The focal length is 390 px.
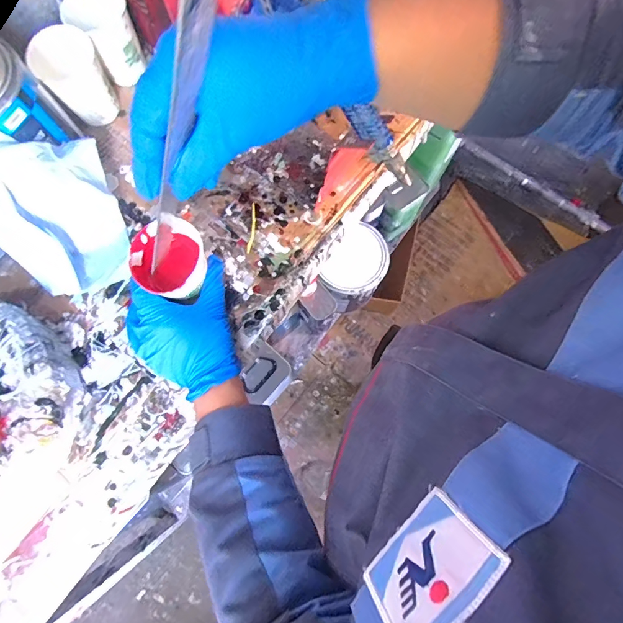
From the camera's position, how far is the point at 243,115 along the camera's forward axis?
23.3 centimetres

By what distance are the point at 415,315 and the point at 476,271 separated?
0.272 m

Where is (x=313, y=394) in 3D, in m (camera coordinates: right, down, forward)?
(0.006, 0.275, 1.299)

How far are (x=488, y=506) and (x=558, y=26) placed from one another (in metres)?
0.256

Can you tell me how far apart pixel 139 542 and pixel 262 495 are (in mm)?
583

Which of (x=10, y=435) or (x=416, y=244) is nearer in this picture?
(x=10, y=435)

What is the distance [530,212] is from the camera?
139.5 cm

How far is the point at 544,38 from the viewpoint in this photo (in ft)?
0.702

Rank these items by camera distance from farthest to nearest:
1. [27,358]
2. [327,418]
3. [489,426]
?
[327,418] → [27,358] → [489,426]

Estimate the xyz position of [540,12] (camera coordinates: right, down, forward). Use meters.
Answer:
(0.123, -0.161, 0.211)

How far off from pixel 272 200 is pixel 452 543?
1.309 ft

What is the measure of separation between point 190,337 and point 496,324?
267 millimetres

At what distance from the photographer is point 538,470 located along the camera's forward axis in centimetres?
19.4

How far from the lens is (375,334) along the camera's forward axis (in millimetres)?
1352

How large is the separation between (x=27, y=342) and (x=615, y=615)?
45.0 centimetres

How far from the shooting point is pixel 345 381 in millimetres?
1303

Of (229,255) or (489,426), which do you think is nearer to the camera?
(489,426)

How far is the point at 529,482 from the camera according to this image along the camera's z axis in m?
0.192

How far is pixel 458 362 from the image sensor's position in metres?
0.269

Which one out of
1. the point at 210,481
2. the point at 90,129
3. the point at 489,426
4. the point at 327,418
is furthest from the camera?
the point at 327,418

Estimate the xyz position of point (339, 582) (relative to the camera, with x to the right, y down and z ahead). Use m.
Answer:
(0.022, 0.205, 0.298)

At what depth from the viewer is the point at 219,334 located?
15.36 inches

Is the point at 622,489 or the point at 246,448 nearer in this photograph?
the point at 622,489
